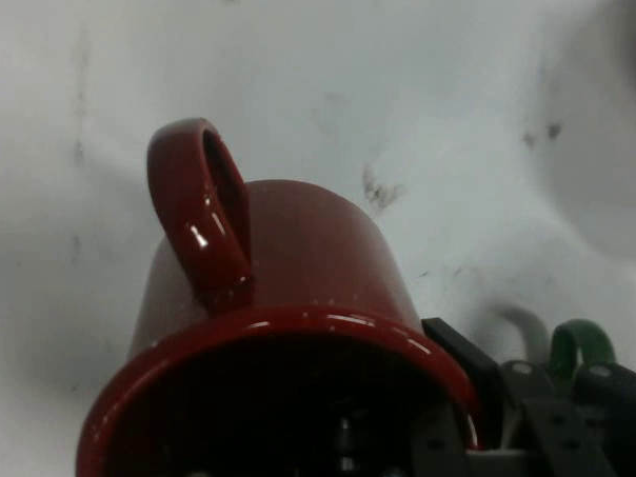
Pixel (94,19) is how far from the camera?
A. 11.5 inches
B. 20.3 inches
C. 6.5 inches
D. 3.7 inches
A
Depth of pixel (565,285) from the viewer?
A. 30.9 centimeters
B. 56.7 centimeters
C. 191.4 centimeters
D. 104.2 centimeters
A
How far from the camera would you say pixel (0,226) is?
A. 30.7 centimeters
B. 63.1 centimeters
A
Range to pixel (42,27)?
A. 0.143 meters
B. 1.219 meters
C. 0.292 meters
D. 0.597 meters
C
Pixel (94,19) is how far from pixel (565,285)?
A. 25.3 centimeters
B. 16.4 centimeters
A
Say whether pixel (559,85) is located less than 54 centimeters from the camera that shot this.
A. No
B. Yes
B
